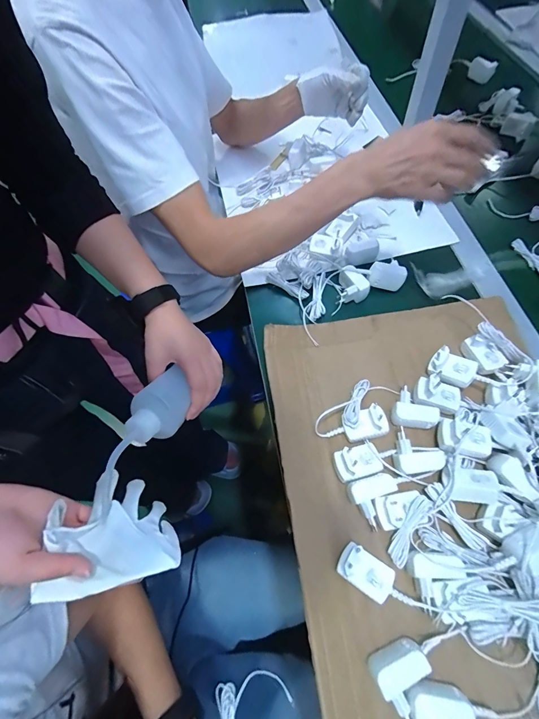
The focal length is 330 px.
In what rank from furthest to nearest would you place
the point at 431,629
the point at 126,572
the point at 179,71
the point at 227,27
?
1. the point at 227,27
2. the point at 179,71
3. the point at 431,629
4. the point at 126,572

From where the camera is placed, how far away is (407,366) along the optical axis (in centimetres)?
53.2

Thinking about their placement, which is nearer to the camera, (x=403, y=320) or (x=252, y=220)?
(x=252, y=220)

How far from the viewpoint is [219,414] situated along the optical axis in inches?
48.16

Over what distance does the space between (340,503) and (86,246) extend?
0.464 m

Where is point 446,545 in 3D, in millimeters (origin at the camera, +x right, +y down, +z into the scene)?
(215, 227, 406)

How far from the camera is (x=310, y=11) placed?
110.3 centimetres

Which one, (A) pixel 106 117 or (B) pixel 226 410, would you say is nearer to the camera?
(A) pixel 106 117

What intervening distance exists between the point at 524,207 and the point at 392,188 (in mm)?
476

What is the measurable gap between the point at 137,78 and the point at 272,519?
111.0cm

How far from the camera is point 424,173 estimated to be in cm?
38.0

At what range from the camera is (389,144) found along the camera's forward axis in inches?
14.81

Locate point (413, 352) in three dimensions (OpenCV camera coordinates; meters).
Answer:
(0.232, -0.011, 0.538)

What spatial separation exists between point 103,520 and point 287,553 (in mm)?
445

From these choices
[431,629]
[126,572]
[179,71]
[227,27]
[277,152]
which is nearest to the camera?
[126,572]

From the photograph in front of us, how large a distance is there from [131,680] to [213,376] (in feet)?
1.087

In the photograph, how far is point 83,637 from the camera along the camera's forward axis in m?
0.418

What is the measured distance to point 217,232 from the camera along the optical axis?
46.8cm

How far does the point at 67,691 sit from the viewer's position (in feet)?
1.028

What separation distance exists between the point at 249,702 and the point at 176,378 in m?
0.548

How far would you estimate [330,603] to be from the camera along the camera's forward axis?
0.389m

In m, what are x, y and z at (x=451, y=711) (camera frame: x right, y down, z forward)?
(0.179, 0.345, 0.327)
